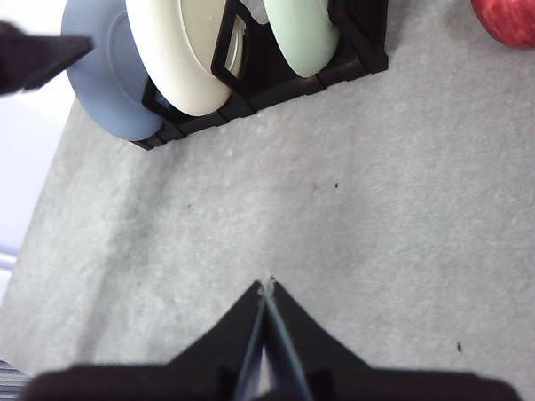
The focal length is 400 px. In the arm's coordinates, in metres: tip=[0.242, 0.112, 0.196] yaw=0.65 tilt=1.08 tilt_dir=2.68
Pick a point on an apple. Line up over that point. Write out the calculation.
Apple: at (516, 22)
Going straight down, the gripper lands at: (452, 369)
Offset right in the picture: about 0.103 m
Offset up in the picture: about 0.194 m
Picture right, in the arm's axes = (cos(yaw), sin(yaw)) = (cos(0.65), sin(0.65)) = (0.796, 0.605)
Picture up, in the arm's axes = (-sin(yaw), cos(yaw)) = (-0.605, 0.796)
Move = offset right * picture right + offset up * picture up = 0.103 * (0.796, 0.605) + 0.194 * (-0.605, 0.796) = (-0.035, 0.217) m
Goal = tip + move = (0.242, 0.112) + (-0.035, 0.217) = (0.207, 0.329) m
Distance to move = sqrt((-0.035)^2 + 0.217^2) = 0.220 m
Already lined up (within 0.02 m)? 0.220 >= 0.02, so no
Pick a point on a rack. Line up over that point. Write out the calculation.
Rack: at (273, 76)
Going straight down, the gripper lands at: (452, 369)
Offset right in the picture: about -0.115 m
Offset up in the picture: about 0.318 m
Picture right, in the arm's axes = (cos(yaw), sin(yaw)) = (cos(0.65), sin(0.65)) = (0.796, 0.605)
Picture up, in the arm's axes = (-sin(yaw), cos(yaw)) = (-0.605, 0.796)
Move = offset right * picture right + offset up * picture up = -0.115 * (0.796, 0.605) + 0.318 * (-0.605, 0.796) = (-0.284, 0.184) m
Goal = tip + move = (0.242, 0.112) + (-0.284, 0.184) = (-0.042, 0.296) m
Distance to move = sqrt((-0.284)^2 + 0.184^2) = 0.338 m
Already lined up (within 0.02 m)? 0.338 >= 0.02, so no
